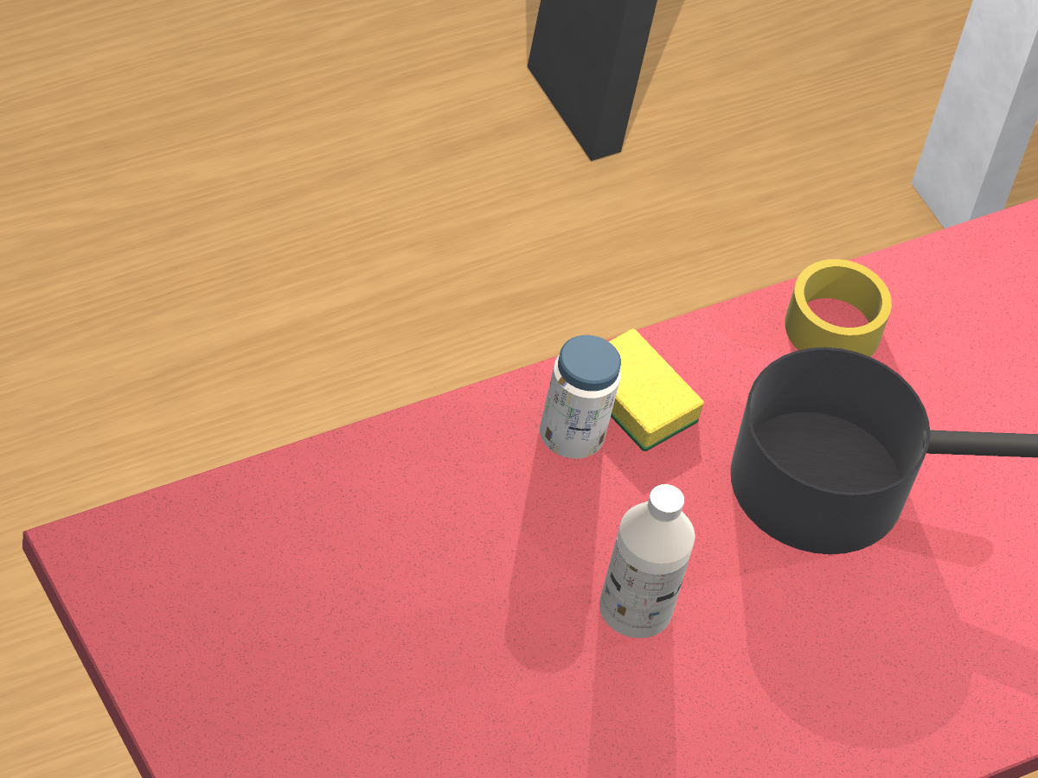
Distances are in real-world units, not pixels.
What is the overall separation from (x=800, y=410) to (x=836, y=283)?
15.4cm

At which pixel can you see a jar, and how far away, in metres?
(580, 397), 3.250 metres

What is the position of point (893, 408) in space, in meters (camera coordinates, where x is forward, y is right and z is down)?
(3.344, 0.348, 0.018)

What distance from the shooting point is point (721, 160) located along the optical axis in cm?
487.6

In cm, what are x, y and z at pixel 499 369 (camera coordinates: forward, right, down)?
(459.6, -2.5, -2.5)

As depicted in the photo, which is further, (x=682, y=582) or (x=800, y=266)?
(x=800, y=266)

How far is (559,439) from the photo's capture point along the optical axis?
3305 millimetres

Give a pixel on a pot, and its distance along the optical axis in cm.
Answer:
(840, 449), 337.3 cm

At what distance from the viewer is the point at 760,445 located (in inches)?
127.76

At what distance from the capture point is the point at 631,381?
11.003 feet

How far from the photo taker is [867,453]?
3.374m

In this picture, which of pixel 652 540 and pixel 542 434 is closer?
pixel 652 540

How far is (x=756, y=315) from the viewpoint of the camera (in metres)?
3.466

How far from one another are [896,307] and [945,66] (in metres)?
1.609

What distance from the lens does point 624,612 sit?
3187 mm

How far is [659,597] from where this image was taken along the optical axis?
10.385ft

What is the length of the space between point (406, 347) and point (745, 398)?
1250 millimetres

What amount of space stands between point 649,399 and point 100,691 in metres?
0.589

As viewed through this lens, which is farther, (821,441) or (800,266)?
(800,266)
